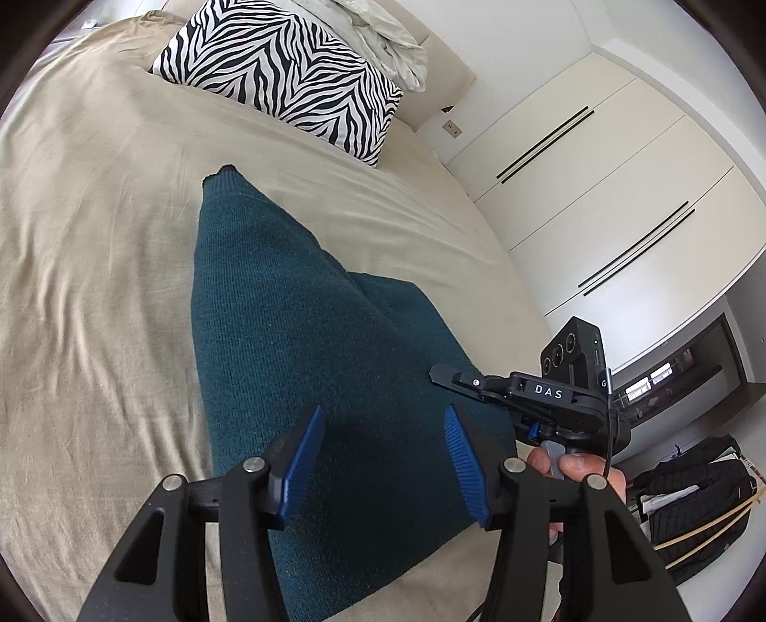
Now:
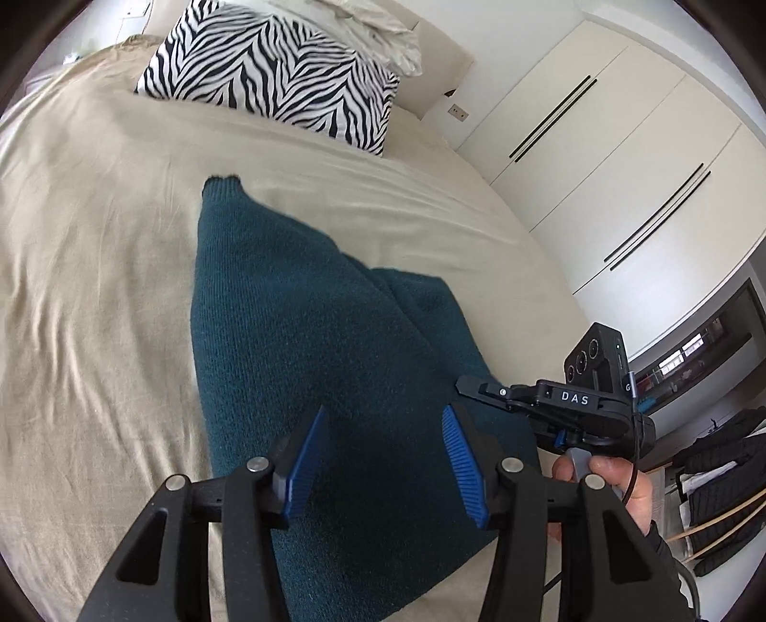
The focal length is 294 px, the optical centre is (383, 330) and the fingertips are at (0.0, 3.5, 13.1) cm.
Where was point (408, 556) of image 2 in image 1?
[387, 541]
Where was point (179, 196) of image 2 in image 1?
[191, 187]
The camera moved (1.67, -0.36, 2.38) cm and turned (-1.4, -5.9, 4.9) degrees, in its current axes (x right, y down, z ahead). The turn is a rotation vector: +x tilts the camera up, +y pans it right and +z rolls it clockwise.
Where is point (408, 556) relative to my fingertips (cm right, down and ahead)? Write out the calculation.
In image 1: (387, 541)
Lens distortion: too large to triangulate
Depth ≈ 12.7 cm
Right of the camera ≈ 1.4 cm
Down from the camera ≈ 12.6 cm
Offset = (right, down, depth) - fingertips = (1.4, 12.6, 12.7) - (0.0, 3.5, 13.1) = (1.4, 9.1, -0.4) cm
Would closing now pinch that exact spot? no
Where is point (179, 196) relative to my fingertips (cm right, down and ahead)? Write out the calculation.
In image 1: (191, 187)
Lens distortion: too large to triangulate
Depth ≈ 20.7 cm
Right of the camera ≈ -19.4 cm
Down from the camera ≈ -12.7 cm
Offset = (right, down, depth) - fingertips = (-19.4, -12.7, 20.7) - (0.0, 3.5, 13.1) = (-19.4, -16.2, 7.6) cm
Would closing now pinch that exact spot? no
